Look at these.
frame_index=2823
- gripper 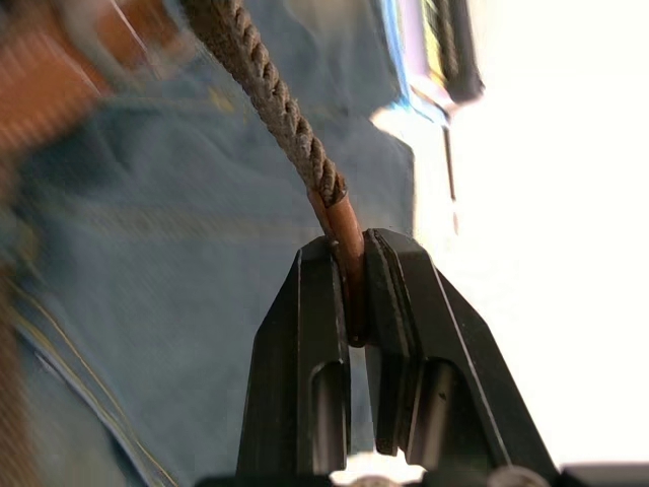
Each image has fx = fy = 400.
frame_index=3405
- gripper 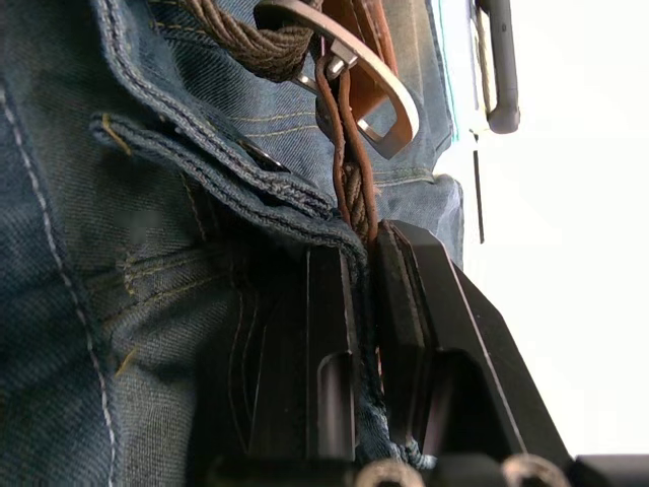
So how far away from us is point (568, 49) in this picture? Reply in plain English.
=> Roughly 58.6 cm from the viewpoint.
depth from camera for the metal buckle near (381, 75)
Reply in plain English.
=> Estimated at 8.4 cm.
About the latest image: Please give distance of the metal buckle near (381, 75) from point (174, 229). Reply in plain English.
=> It's about 6.0 cm.
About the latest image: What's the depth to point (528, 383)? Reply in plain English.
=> 5.7 cm, roughly.
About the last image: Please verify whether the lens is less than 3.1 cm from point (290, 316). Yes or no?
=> No.
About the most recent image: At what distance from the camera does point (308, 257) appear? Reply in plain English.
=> Somewhere near 7.7 cm.
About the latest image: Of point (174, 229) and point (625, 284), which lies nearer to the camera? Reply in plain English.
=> It's point (174, 229).
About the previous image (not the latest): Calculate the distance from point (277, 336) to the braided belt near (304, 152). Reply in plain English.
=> Straight line: 3.5 cm.
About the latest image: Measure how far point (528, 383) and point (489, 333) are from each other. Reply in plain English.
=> I get 0.9 cm.
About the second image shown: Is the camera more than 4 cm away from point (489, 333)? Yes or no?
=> Yes.
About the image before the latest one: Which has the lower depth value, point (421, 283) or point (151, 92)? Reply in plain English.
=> It's point (421, 283).
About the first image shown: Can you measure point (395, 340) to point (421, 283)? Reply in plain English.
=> Straight line: 1.3 cm.
